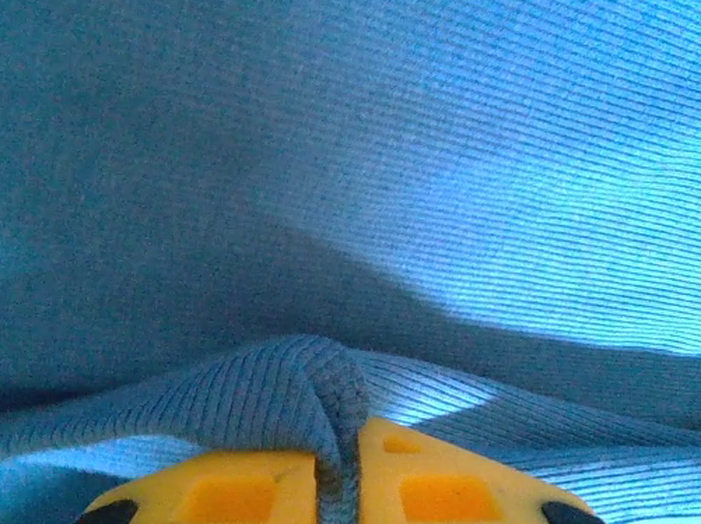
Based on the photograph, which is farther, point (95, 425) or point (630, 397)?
point (630, 397)

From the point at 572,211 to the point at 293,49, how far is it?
6.4 centimetres

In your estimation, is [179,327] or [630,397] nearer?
[179,327]

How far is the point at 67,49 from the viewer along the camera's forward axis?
0.261 ft

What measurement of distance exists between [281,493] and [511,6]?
0.08 m

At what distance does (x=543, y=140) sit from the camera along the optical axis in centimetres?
10.5

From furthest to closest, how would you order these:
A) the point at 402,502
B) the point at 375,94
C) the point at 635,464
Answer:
1. the point at 635,464
2. the point at 375,94
3. the point at 402,502

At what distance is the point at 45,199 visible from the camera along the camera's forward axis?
8.9 cm

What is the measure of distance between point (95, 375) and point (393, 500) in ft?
0.21

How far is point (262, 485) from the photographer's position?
7.1cm

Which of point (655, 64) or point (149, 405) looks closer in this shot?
point (149, 405)

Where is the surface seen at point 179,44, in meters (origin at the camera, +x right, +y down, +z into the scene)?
(-0.026, -0.034, 0.083)

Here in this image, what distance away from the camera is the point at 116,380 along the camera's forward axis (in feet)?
0.34

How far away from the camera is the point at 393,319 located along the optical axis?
0.369ft

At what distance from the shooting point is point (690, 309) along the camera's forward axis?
12.9cm

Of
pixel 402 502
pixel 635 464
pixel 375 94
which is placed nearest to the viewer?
pixel 402 502

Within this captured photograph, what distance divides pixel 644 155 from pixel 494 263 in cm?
3.6

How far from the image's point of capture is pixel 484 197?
0.11 m

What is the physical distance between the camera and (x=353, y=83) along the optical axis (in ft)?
0.30

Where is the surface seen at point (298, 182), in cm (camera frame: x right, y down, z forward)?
(-0.9, -1.4, 9.8)

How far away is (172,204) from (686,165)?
101mm

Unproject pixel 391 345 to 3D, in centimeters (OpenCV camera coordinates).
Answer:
(0.8, 1.7, 11.5)

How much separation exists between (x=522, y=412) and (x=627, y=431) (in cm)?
2.8
